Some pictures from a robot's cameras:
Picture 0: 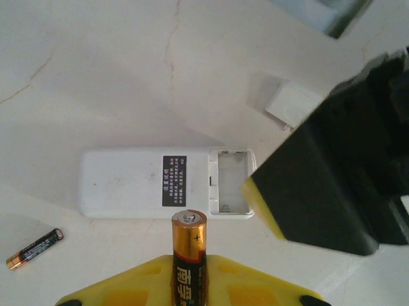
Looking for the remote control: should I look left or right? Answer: left
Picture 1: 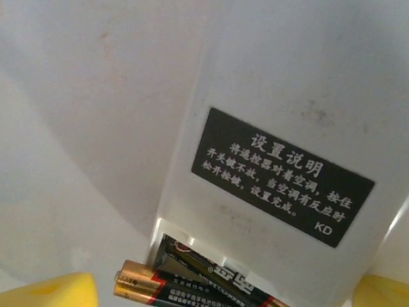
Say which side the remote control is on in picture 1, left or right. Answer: right
